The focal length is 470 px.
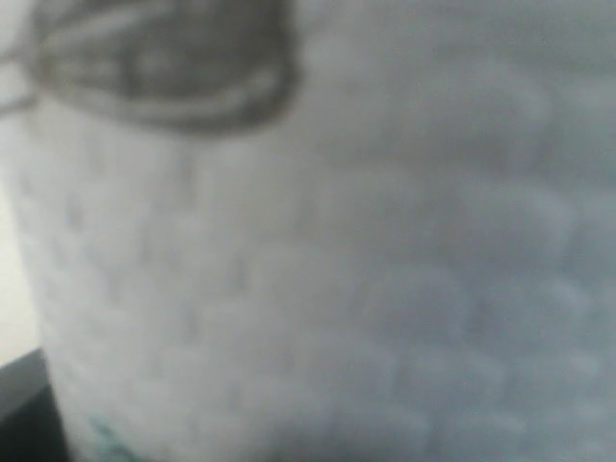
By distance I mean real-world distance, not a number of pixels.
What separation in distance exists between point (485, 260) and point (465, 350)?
1.0 centimetres

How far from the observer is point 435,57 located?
0.149 ft

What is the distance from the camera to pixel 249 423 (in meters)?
0.054

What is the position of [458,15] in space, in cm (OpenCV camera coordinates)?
(1.4, -1.8, 4.5)

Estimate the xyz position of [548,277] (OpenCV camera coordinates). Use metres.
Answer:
(0.025, 0.007, 0.049)

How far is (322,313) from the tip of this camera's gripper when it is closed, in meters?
0.073

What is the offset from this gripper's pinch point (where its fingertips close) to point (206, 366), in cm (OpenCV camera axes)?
(-1.3, -1.4, -6.7)

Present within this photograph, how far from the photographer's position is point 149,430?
0.053m

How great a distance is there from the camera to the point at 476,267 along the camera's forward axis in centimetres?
4.8

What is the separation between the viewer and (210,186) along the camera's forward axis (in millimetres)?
50

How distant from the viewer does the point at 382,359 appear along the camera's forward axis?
51mm

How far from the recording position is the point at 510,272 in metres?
0.048

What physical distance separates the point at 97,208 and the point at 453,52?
0.041 meters

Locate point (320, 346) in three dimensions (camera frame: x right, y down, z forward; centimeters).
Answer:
(0.2, 1.5, 5.1)

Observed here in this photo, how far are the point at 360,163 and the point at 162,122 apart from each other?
0.022 m

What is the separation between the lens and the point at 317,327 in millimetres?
50

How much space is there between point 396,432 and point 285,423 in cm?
1.2

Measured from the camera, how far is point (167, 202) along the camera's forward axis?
5.1 cm

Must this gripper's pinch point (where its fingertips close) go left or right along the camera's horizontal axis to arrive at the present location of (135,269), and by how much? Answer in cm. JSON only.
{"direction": "left", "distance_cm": 2.1}
